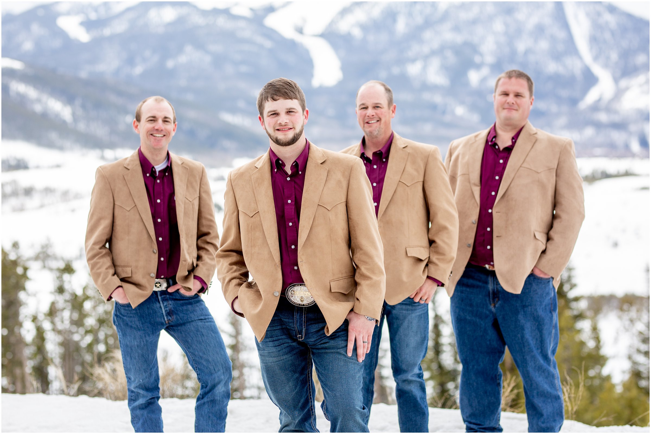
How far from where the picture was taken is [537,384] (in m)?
3.40

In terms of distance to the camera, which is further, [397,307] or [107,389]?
[107,389]

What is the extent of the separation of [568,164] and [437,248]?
39.0 inches

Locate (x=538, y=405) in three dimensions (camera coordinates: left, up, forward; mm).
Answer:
(-1256, -1111, 3396)

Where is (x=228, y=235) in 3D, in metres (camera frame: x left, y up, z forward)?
(0.46, -0.09, 2.73)

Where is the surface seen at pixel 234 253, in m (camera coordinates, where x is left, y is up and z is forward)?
(0.43, -0.17, 2.73)

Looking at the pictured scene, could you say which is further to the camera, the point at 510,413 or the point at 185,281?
the point at 510,413

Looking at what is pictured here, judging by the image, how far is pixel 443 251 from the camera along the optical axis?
328 cm

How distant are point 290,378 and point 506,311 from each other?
1519 millimetres

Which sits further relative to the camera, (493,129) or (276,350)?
(493,129)

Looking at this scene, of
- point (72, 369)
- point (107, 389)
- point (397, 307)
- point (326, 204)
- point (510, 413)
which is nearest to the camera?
point (326, 204)

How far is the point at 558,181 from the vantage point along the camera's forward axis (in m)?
3.50

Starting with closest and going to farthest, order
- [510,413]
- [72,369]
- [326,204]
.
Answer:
[326,204]
[510,413]
[72,369]

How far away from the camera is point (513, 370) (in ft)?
47.5

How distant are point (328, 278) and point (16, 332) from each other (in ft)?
102

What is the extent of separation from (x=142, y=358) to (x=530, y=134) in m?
2.70

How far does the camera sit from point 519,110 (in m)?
3.57

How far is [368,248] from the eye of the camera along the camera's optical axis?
8.22 feet

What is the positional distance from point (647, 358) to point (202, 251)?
33.7 m

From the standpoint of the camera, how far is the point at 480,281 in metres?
3.55

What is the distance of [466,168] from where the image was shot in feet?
12.2

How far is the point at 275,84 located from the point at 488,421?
2.49 meters

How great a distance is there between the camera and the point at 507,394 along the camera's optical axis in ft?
17.8
